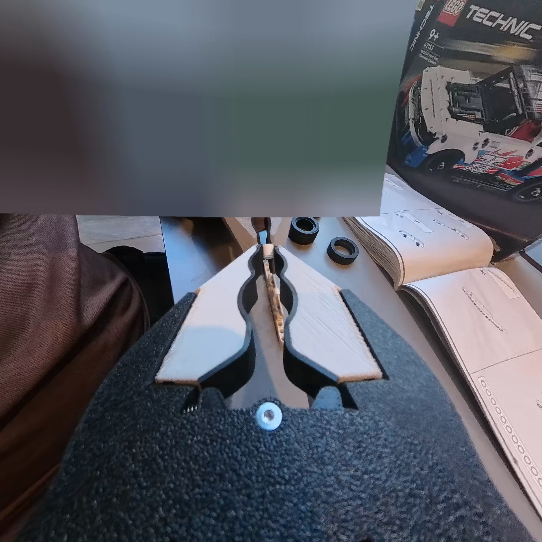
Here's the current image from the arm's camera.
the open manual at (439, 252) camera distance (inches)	12.6
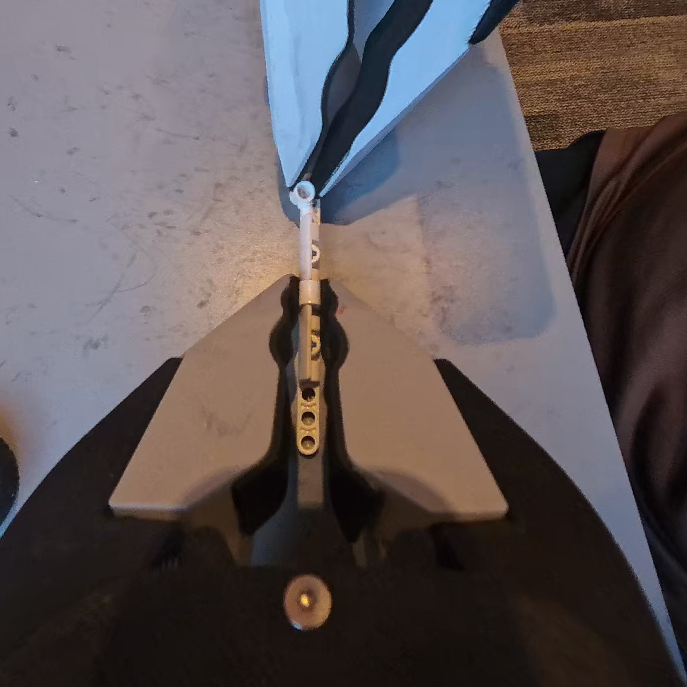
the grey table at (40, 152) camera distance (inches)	5.7
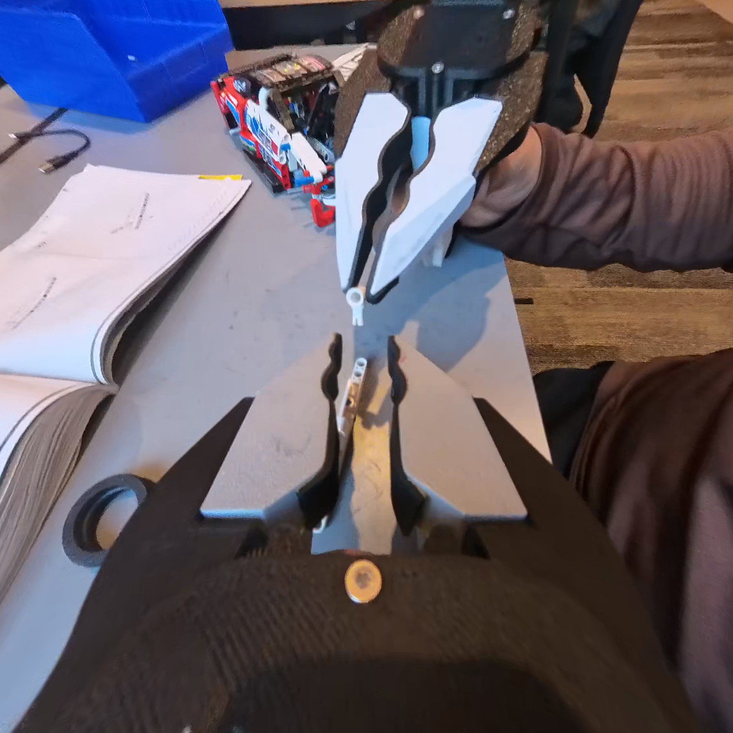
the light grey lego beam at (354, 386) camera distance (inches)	7.6
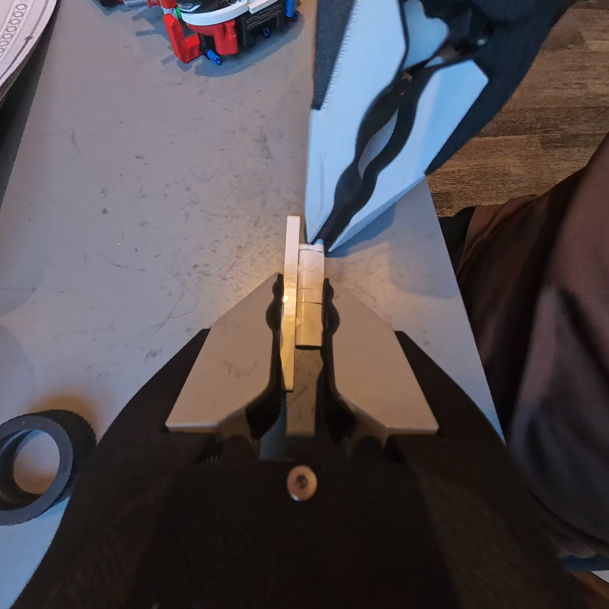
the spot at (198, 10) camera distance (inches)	6.3
